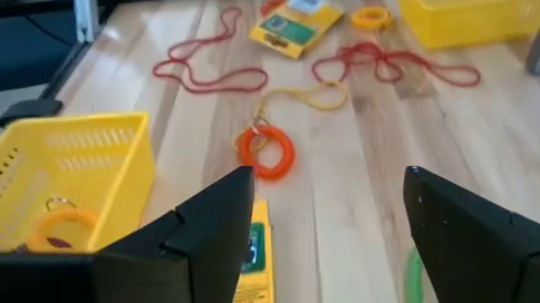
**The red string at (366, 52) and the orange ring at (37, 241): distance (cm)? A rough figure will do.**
34 cm

